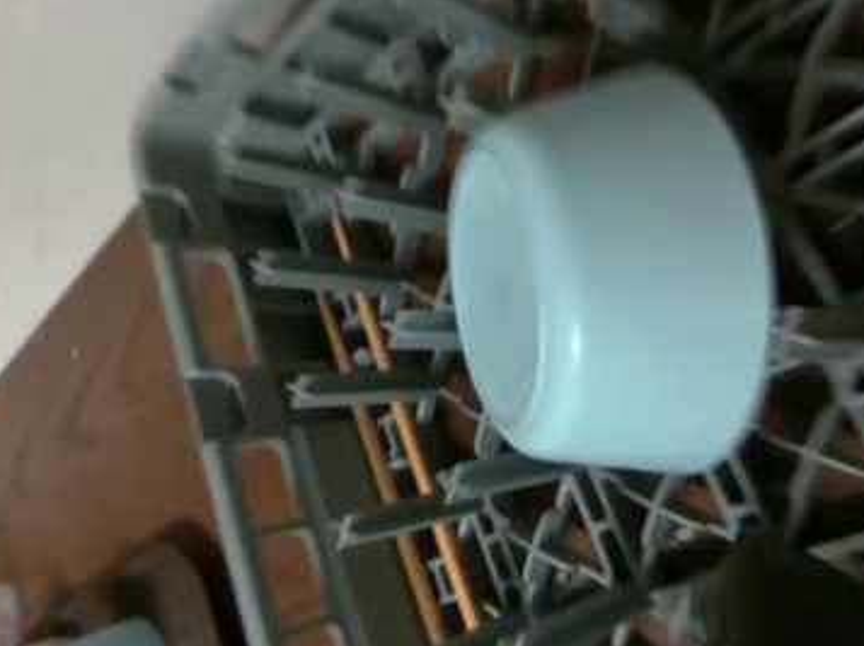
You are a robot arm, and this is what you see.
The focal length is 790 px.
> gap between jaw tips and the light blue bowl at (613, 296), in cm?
11.4 centimetres
